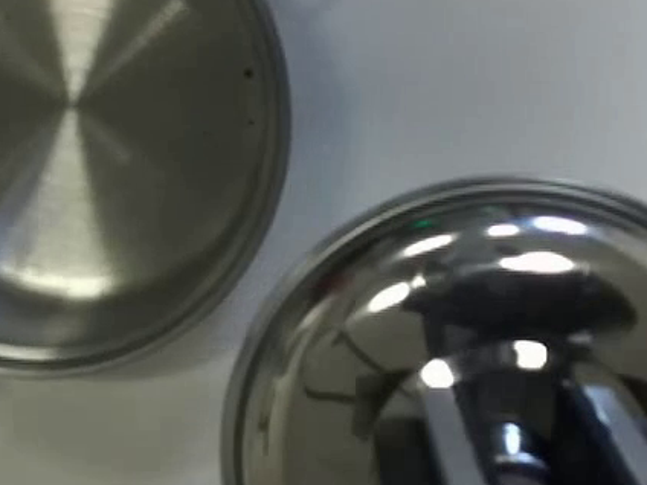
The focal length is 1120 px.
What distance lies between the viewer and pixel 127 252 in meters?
0.24

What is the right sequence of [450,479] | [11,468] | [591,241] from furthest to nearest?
[11,468]
[591,241]
[450,479]

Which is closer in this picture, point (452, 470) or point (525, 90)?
point (452, 470)

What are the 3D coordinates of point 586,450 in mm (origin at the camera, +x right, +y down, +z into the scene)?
(36, 29, 153)

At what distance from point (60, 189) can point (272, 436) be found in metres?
0.09

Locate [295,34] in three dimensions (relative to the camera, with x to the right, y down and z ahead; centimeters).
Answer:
(-0.6, -4.4, 24.1)

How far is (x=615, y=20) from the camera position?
0.771 ft

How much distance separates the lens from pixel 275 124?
8.06 inches

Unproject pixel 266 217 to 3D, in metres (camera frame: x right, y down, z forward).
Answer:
(-0.010, -0.004, 0.204)

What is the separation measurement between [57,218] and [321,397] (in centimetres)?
8.9

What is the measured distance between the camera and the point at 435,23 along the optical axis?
23.8 centimetres

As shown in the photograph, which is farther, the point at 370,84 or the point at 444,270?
the point at 370,84

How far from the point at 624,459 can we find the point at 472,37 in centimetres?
11.9

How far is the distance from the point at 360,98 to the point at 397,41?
0.045ft

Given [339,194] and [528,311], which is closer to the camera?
[528,311]

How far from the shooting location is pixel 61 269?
0.25m

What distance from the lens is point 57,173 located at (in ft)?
0.80

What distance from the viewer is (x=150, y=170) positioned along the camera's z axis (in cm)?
24.2

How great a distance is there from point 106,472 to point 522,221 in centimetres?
13.0

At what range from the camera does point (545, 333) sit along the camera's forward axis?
180 millimetres

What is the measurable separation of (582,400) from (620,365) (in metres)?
0.02

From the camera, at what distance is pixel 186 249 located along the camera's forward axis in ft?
0.80

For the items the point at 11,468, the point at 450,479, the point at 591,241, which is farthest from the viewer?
the point at 11,468
